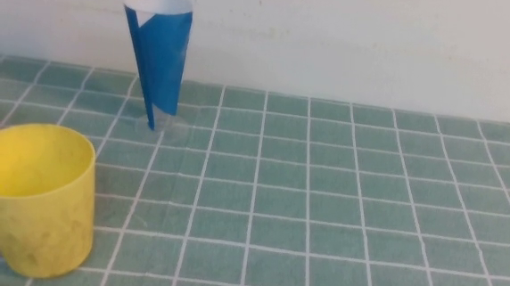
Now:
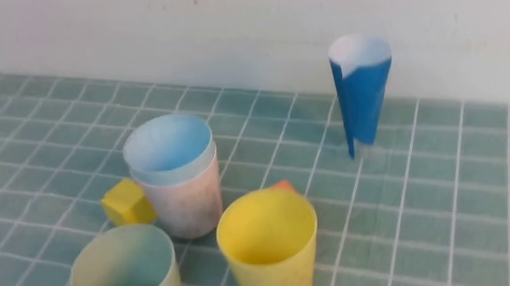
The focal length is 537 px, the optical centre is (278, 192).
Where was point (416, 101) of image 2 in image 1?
[222, 87]
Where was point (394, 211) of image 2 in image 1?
[194, 179]
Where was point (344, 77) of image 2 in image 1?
[140, 24]
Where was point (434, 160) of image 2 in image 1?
[238, 137]
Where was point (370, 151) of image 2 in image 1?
[172, 125]
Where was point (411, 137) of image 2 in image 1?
[216, 116]
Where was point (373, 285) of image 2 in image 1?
[165, 246]
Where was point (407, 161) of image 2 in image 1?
[210, 136]
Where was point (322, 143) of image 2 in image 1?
[119, 114]
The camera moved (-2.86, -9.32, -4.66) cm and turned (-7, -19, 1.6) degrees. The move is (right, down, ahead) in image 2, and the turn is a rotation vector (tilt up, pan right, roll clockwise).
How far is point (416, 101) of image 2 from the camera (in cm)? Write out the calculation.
Match in image 1: (222, 87)
Lens distortion: small
Corrected for the turn = (222, 87) rotated by (7, 19, -1.6) degrees = (400, 13)
Shift in y = 13 - 101 = -88 px
Pixels from centre = 13 - 192 = -179 px
Depth = (focal length * move down - pixels from centre * move ahead) / shift = (537 * (-9.32) - (-179) * (-4.66)) / (-88) = (-5004.84 - 834.14) / (-88) = -5838.98 / (-88) = 66.4 cm
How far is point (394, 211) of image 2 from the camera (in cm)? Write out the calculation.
Match in image 1: (194, 179)
Lens distortion: small
Corrected for the turn = (194, 179) rotated by (7, 19, -1.6) degrees = (373, 112)
Shift in y = 112 - 211 = -99 px
Pixels from centre = 112 - 192 = -80 px
Depth = (focal length * move down - pixels from centre * move ahead) / shift = (537 * (-9.32) - (-80) * (-4.66)) / (-99) = (-5004.84 - 372.8) / (-99) = -5377.64 / (-99) = 54.3 cm
